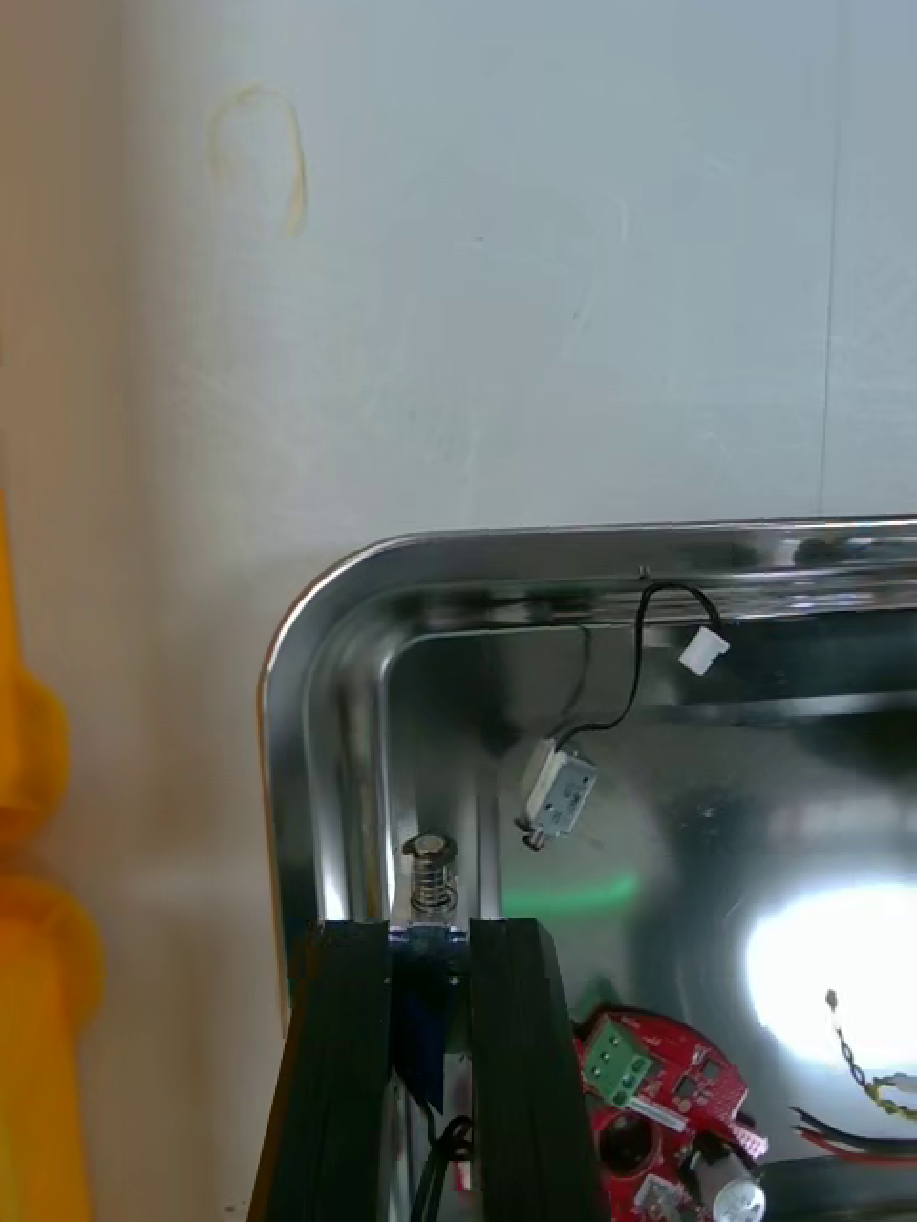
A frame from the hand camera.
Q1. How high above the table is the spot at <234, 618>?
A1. 0 mm.

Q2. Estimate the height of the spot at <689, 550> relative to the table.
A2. 32 mm.

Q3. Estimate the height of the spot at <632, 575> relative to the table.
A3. 32 mm.

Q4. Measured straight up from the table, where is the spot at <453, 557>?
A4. 32 mm.

